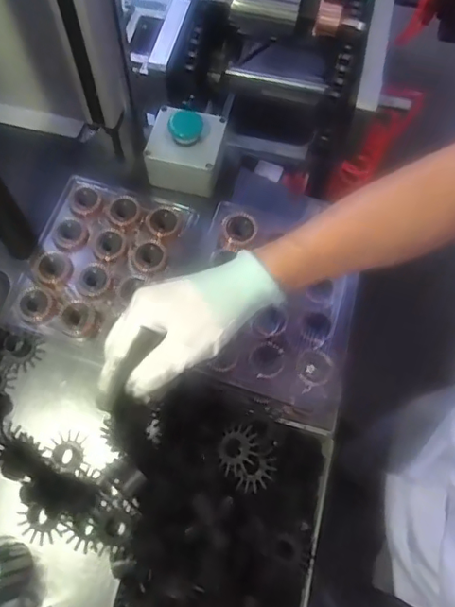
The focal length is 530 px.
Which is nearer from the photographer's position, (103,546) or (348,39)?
(103,546)

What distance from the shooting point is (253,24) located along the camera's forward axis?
2.123ft

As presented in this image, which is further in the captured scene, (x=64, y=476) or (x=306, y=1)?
(x=306, y=1)

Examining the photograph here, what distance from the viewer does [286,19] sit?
61.2 centimetres

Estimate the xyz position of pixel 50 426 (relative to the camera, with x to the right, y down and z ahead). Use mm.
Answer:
(-177, 120, 522)

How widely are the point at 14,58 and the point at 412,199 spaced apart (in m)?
0.454

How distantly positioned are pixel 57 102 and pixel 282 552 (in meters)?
0.547

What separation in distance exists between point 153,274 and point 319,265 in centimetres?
21.6

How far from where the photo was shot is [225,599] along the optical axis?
1.632ft

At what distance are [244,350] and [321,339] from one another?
8.0 centimetres

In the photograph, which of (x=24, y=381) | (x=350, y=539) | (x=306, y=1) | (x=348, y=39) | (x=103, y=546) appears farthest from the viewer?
(x=350, y=539)

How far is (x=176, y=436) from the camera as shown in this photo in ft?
1.676

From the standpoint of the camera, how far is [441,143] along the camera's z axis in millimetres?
2494

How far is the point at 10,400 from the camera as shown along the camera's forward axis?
52.4 cm

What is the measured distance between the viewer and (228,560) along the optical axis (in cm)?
49.7

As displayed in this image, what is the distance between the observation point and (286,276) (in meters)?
0.408

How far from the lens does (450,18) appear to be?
31.54 inches

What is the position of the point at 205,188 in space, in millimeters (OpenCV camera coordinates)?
(-27, -135, 601)

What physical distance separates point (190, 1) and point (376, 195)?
39.5 cm

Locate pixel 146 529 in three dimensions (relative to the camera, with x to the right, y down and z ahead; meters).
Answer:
(-0.072, 0.193, 0.466)

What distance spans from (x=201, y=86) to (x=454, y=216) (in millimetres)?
426

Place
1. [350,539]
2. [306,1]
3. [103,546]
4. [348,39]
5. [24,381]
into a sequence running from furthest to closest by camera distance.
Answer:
[350,539] > [306,1] > [348,39] > [24,381] > [103,546]

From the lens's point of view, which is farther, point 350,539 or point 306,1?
point 350,539
